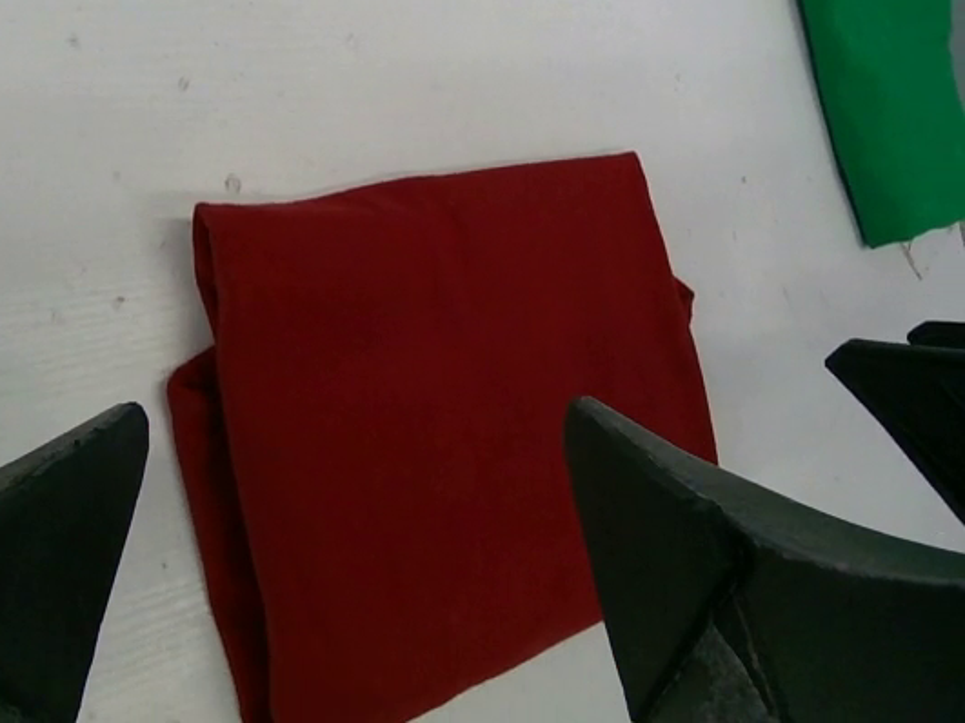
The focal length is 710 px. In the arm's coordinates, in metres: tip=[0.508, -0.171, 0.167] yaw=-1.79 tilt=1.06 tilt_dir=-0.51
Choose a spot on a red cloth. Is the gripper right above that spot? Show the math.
Red cloth: pixel (413, 327)
Spot straight below the gripper: (202, 404)
Offset right in the picture: about 0.091 m
Offset up in the picture: about 0.034 m
Picture right, in the arm's axes = (cos(yaw), sin(yaw)) = (cos(-1.79), sin(-1.79)) = (-0.217, -0.976)
Picture up, in the arm's axes = (-sin(yaw), cos(yaw)) = (0.976, -0.217)
Move = offset right * picture right + offset up * picture up = 0.091 * (-0.217, -0.976) + 0.034 * (0.976, -0.217) = (0.013, -0.096) m
New position = tip + move = (0.508, -0.171) + (0.013, -0.096) = (0.521, -0.267) m
Distance to move = sqrt(0.013^2 + (-0.096)^2) = 0.097 m
Lined up (within 0.02 m)? 0.097 >= 0.02, so no
